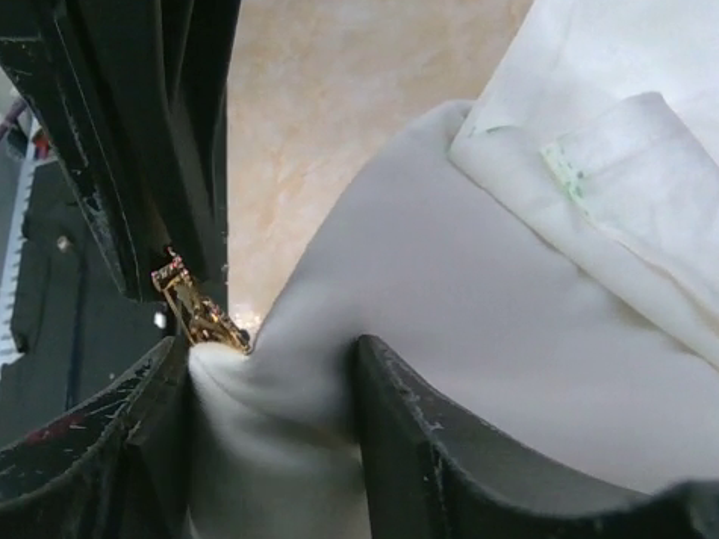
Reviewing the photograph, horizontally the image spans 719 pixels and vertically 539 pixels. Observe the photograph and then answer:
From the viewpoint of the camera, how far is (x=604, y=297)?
285 millimetres

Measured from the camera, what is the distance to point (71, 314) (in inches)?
15.42

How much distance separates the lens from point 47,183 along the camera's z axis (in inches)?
17.69

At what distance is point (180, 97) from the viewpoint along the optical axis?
0.417 ft

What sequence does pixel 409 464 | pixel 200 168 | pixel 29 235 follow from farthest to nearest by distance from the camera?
pixel 29 235
pixel 200 168
pixel 409 464

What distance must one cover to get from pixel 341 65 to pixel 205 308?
33.8 centimetres

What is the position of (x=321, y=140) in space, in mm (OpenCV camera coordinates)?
(-24, -81, 408)

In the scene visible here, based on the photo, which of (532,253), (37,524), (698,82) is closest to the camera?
(37,524)

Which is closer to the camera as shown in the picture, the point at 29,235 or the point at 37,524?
the point at 37,524

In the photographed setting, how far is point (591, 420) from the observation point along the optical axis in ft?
0.83

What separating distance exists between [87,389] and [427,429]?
325 mm

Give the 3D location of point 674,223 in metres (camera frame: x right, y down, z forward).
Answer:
(0.127, -0.019, 0.279)

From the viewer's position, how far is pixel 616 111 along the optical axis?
307 mm

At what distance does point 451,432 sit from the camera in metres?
0.09

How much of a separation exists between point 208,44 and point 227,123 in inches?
12.16

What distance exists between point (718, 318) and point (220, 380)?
0.697 feet

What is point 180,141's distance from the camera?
0.12 meters

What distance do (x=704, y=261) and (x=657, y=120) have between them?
0.07 metres

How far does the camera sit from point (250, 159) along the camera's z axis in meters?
0.42

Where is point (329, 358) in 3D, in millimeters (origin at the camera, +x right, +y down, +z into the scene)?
(-7, 18, 134)

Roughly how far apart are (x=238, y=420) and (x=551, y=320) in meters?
0.19

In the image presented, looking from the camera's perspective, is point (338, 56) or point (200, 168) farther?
point (338, 56)
